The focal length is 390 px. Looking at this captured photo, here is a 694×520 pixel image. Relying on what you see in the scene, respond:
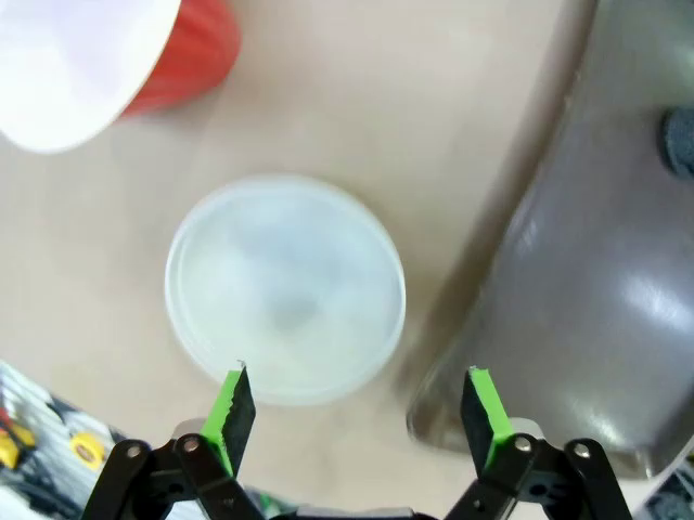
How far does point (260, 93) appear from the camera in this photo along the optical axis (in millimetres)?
193

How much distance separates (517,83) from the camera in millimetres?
185

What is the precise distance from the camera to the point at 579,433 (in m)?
0.258

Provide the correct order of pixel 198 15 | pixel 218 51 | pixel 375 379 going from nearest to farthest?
1. pixel 198 15
2. pixel 218 51
3. pixel 375 379

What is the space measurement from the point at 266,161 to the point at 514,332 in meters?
0.179

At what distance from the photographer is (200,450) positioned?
8.6 cm

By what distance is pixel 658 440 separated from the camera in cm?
26.4

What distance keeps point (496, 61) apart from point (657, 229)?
151 millimetres

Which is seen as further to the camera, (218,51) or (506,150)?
(506,150)

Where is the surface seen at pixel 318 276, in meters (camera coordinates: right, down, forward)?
(-0.019, 0.005, 0.225)

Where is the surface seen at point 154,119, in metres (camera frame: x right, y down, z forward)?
(-0.115, -0.087, 0.198)

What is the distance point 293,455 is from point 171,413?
98mm

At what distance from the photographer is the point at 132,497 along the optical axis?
0.071 meters

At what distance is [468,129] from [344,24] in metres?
0.087

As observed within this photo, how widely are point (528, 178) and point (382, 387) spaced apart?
158mm

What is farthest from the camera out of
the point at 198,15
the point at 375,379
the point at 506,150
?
the point at 375,379

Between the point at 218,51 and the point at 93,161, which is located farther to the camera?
the point at 93,161

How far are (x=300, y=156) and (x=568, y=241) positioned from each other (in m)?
0.161

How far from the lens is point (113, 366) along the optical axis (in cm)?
25.4

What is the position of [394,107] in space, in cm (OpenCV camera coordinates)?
(2.2, -8.4, 19.3)

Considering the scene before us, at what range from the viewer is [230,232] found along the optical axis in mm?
217

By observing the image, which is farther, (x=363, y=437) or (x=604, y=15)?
(x=363, y=437)

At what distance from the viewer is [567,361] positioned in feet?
0.773
